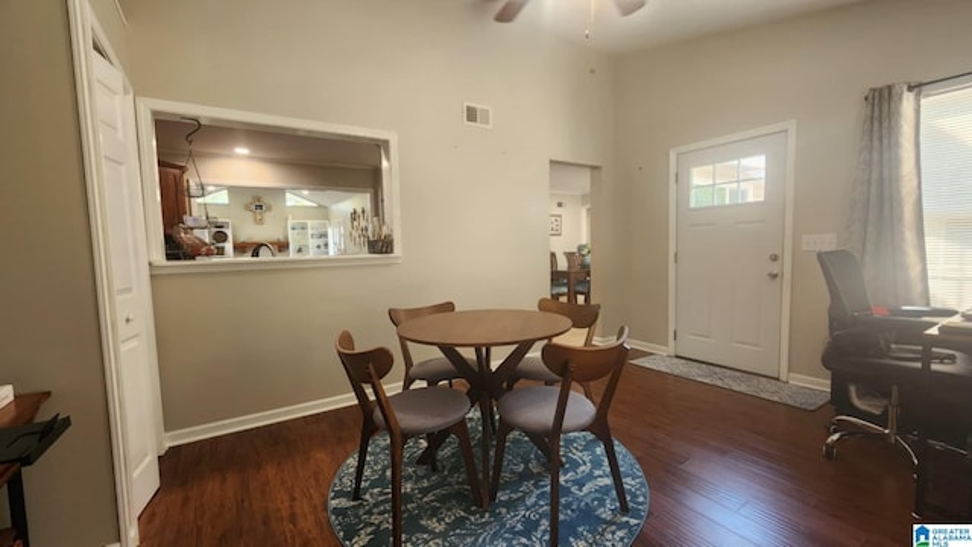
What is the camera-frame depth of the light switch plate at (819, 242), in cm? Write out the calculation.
Opposite edges: (800, 243), (837, 241)
Actual size across the line of sight ≈ 28.0 cm
Size in pixels = √((837 - 800)² + (243 - 241)²) = 37 px
Focal length ≈ 400 px
Depth = focal length · actual size / size in pixels = 400 · 28.0 / 37 = 302.7 cm
